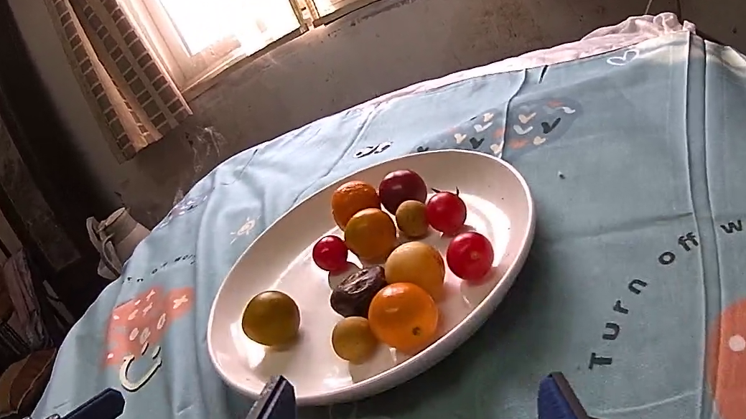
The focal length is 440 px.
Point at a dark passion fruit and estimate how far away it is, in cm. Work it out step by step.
Location: (352, 297)
Opposite edges: (341, 315), (373, 266)
Size in the image = √((373 - 341)² + (315 - 266)²) = 59 px
True size ≈ 3.8 cm
Distance = focal length · true size / size in the image = 440 · 3.8 / 59 = 28.3 cm
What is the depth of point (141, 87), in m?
1.032
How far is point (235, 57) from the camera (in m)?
1.060
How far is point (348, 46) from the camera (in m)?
1.041
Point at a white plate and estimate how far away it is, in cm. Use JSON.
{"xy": [499, 203], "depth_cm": 31.7}
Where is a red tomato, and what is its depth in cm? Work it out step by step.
Location: (471, 252)
Opposite edges: (459, 277), (481, 233)
Size in the image = √((481 - 459)² + (277 - 233)²) = 49 px
True size ≈ 2.9 cm
Distance = focal length · true size / size in the image = 440 · 2.9 / 49 = 26.0 cm
